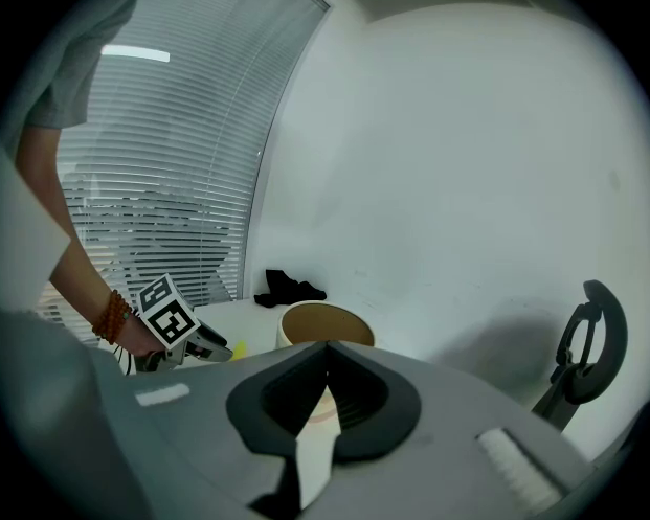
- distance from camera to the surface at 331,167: 26 inches
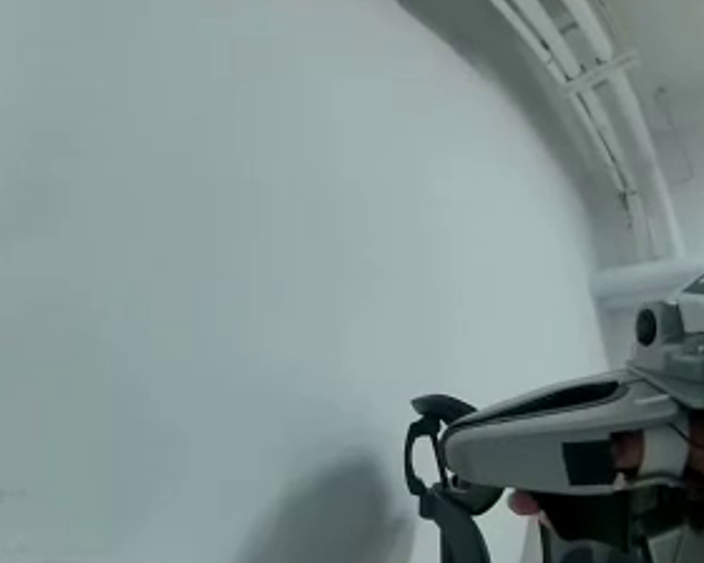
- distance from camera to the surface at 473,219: 53 inches
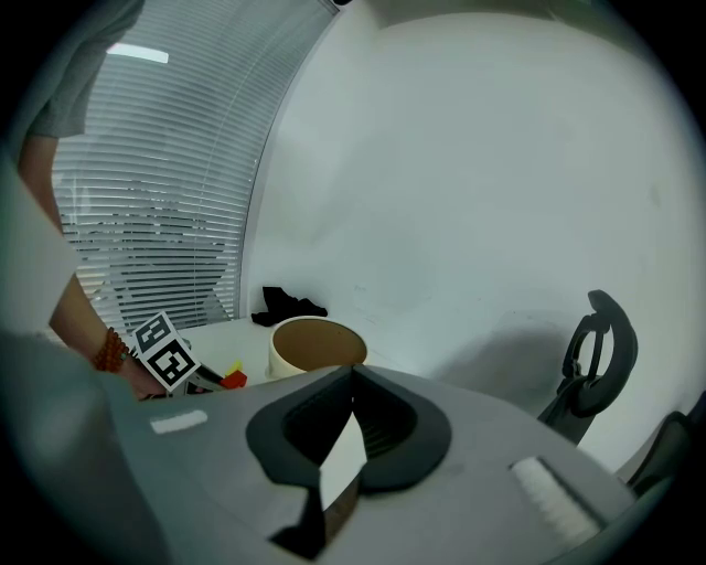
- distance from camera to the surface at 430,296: 19 inches
